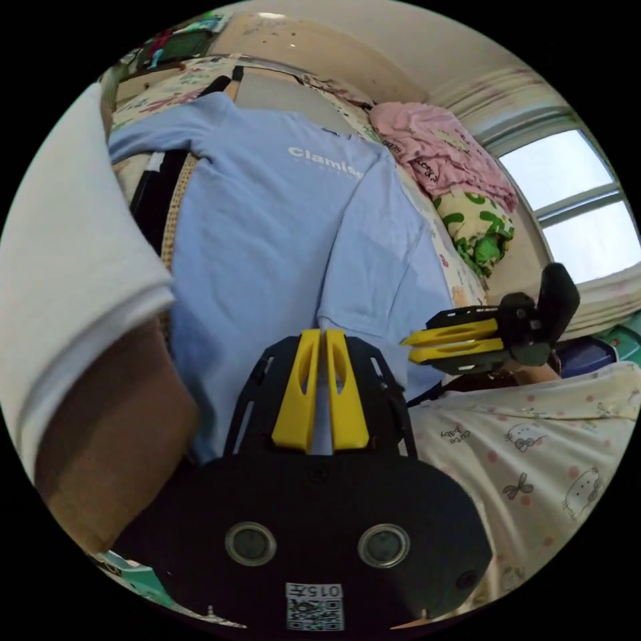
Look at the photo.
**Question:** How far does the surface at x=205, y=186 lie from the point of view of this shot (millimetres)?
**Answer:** 195 millimetres

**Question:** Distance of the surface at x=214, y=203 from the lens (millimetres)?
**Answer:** 200 millimetres

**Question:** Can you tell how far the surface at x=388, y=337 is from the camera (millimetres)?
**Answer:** 310 millimetres

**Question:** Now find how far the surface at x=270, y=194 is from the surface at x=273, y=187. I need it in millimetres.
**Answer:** 20 millimetres

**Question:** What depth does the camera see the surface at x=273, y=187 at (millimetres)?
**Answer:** 252 millimetres

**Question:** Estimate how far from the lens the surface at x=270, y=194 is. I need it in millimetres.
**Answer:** 246 millimetres

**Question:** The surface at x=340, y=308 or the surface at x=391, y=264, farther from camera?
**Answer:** The surface at x=391, y=264

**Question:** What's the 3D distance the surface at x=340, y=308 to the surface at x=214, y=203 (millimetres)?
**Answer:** 234 millimetres

